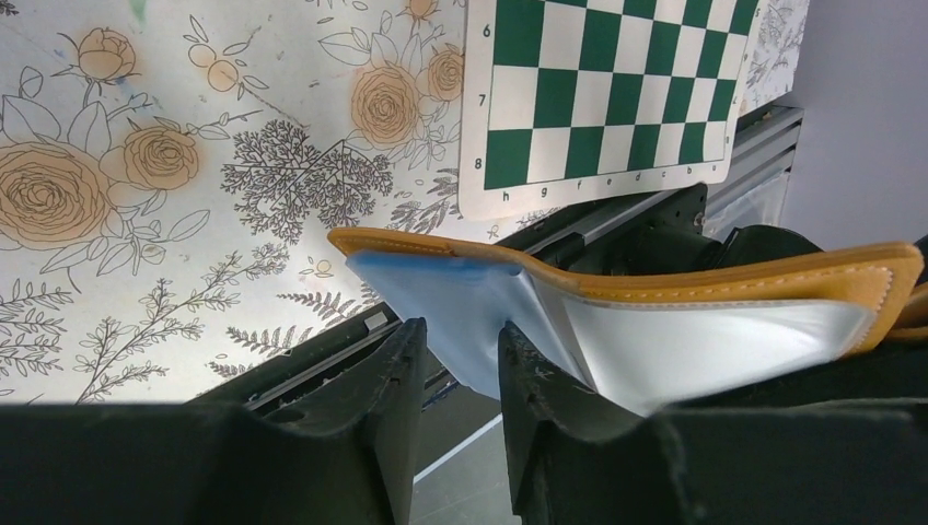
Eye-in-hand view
Input: how far sideways is the chequered board near (610, 101) from the tool tip
Roughly is fine. Reply in plain English.
Output: The left/right displacement of the chequered board near (610, 101) relative to the tool tip is 107 mm right.
Input: What forward advance puts the fingertips level with the chequered board near (610, 101)? Roughly is fine. Reply in plain English.
Output: In the gripper's forward direction, the gap from the tips to the chequered board near (610, 101) measures 232 mm.
